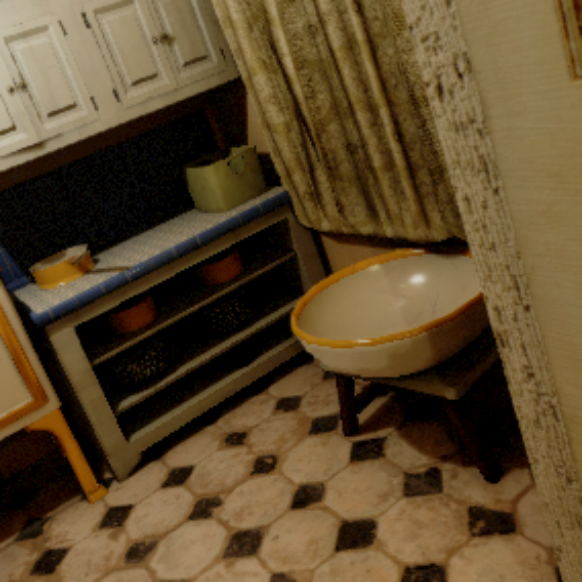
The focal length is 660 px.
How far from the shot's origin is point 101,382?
2.95 meters

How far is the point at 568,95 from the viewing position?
79 centimetres

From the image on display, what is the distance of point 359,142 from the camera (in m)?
2.39

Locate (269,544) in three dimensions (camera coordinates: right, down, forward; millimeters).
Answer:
(-78, 804, 2169)

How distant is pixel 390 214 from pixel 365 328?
0.43 m

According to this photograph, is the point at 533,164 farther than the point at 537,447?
No

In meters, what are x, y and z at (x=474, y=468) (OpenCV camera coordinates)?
(0.58, 0.56, 2.19)

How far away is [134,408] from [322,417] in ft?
2.99

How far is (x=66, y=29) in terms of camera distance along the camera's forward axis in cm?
252

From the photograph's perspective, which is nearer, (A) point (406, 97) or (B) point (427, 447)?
(A) point (406, 97)

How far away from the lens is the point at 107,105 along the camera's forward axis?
104 inches

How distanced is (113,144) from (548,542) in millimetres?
2466

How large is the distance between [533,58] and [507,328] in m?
0.48

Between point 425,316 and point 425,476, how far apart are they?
1.80ft

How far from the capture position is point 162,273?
8.96ft

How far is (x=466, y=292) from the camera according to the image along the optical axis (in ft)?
7.60

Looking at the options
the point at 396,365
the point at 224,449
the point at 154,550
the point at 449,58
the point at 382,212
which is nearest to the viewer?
the point at 449,58

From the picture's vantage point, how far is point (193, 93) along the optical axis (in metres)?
2.85

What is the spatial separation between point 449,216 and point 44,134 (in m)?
1.59

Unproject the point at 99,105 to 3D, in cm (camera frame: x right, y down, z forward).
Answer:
(-80, -78, 263)

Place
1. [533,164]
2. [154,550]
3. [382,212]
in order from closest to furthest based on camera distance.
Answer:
[533,164] → [154,550] → [382,212]

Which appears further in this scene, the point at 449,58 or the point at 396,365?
the point at 396,365

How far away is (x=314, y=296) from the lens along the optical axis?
97.4 inches
